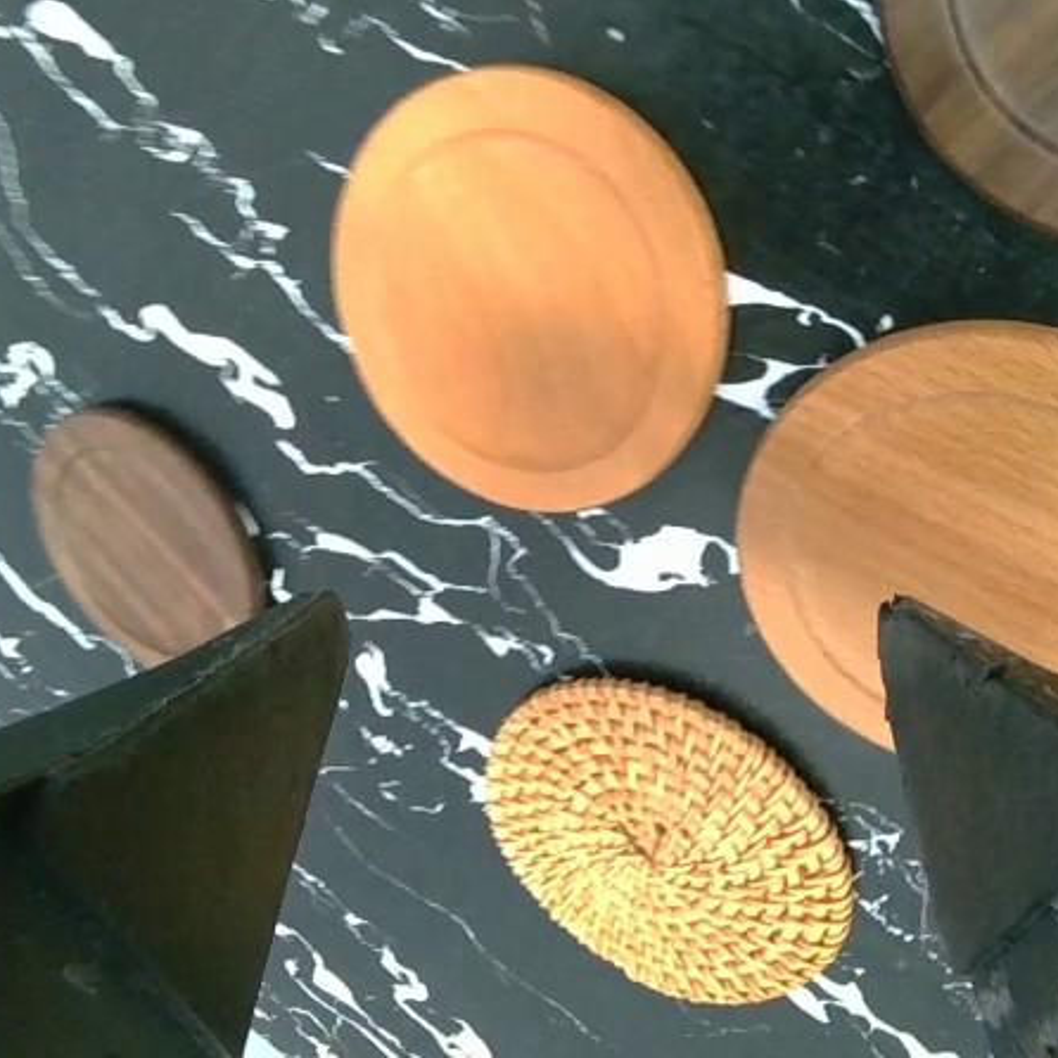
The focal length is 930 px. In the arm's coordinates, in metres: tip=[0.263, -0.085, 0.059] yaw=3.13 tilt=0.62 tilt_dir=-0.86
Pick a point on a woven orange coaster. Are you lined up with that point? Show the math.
Woven orange coaster: at (648, 821)
Going straight down, the gripper lands at: (717, 500)
Error right in the picture ≈ -0.012 m
Error up in the picture ≈ -0.089 m
Picture right, in the arm's axes = (cos(yaw), sin(yaw)) = (cos(3.13), sin(3.13)) = (-1.000, 0.012)
Picture up, in the arm's axes = (-sin(yaw), cos(yaw)) = (-0.012, -1.000)
Move = error right * picture right + error up * picture up = -0.012 * (-1.000, 0.012) + (-0.089) * (-0.012, -1.000) = (0.013, 0.089) m
Goal = tip + move = (0.263, -0.085) + (0.013, 0.089) = (0.276, 0.004) m
Length of the move = sqrt(0.013^2 + 0.089^2) = 0.090 m
Lined up (within 0.02 m)? 0.090 >= 0.02, so no
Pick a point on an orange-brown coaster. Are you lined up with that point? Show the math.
Orange-brown coaster: at (527, 264)
Going straight down, the gripper lands at: (717, 500)
Error right in the picture ≈ -0.042 m
Error up in the picture ≈ 0.046 m
Picture right, in the arm's axes = (cos(yaw), sin(yaw)) = (cos(3.13), sin(3.13)) = (-1.000, 0.012)
Picture up, in the arm's axes = (-sin(yaw), cos(yaw)) = (-0.012, -1.000)
Move = error right * picture right + error up * picture up = -0.042 * (-1.000, 0.012) + 0.046 * (-0.012, -1.000) = (0.041, -0.047) m
Goal = tip + move = (0.263, -0.085) + (0.041, -0.047) = (0.304, -0.132) m
Length of the move = sqrt(0.041^2 + (-0.047)^2) = 0.062 m
Lined up (within 0.02 m)? 0.062 >= 0.02, so no
